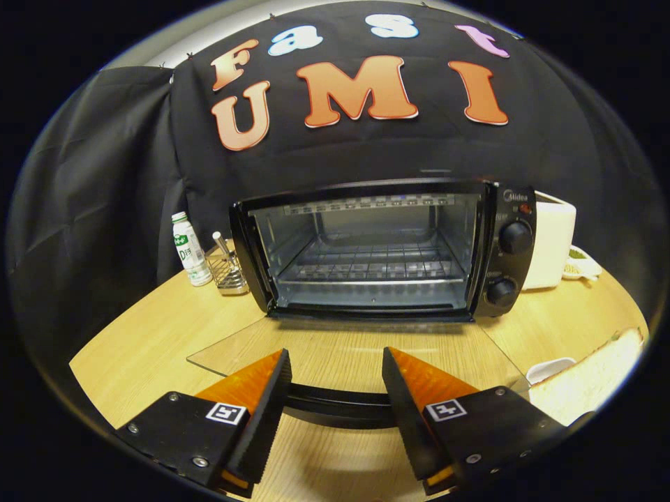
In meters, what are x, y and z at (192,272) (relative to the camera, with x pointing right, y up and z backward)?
(-0.310, -0.050, -0.429)

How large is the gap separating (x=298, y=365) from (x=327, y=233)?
31.6 centimetres

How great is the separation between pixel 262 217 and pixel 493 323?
0.32m

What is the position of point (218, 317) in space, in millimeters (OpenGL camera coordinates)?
(-194, -125, -328)

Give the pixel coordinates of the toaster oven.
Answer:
[382,247]

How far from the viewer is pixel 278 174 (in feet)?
2.29

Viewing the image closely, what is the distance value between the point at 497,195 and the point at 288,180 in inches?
25.47

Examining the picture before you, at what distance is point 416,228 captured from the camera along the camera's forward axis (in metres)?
0.44

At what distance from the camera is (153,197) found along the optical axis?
70.1cm

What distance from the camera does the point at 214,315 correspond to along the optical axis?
334 mm

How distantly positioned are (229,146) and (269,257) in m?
0.69

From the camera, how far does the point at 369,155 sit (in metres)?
0.60

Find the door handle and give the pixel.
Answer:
(333, 401)

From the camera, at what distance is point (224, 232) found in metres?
0.87

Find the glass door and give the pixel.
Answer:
(354,345)

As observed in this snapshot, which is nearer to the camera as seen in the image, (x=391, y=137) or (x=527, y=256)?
(x=527, y=256)

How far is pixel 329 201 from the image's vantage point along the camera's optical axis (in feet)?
0.69

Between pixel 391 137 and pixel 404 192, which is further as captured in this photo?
pixel 391 137

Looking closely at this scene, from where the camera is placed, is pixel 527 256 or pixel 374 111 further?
pixel 374 111

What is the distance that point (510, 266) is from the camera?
0.18 metres
